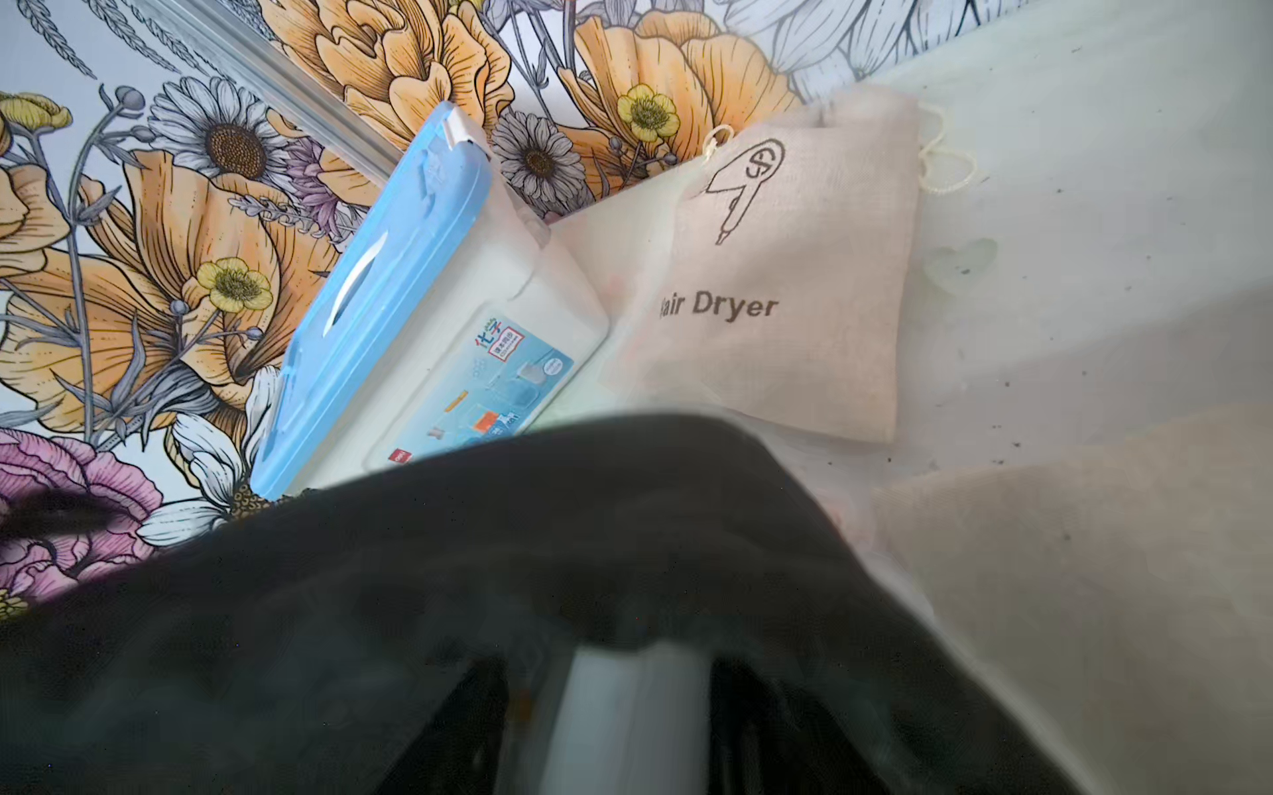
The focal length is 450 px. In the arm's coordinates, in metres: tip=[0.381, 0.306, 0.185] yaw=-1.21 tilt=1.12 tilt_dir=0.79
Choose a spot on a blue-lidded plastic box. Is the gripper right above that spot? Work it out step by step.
Blue-lidded plastic box: pixel (414, 297)
Where the gripper would land: (861, 675)
Gap right in the image ≈ -0.194 m
Gap up in the image ≈ 0.210 m
Image right, in the arm's axes = (cos(yaw), sin(yaw)) = (cos(-1.21), sin(-1.21)) = (0.353, -0.936)
Image up, in the arm's axes = (-sin(yaw), cos(yaw)) = (0.936, 0.353)
Move = gap right * image right + gap up * image up = -0.194 * (0.353, -0.936) + 0.210 * (0.936, 0.353) = (0.128, 0.256) m
New position = tip + move = (0.381, 0.306) + (0.128, 0.256) = (0.509, 0.562) m
Length of the move = sqrt(0.128^2 + 0.256^2) = 0.286 m
Lined up (within 0.02 m)? 0.286 >= 0.02, so no
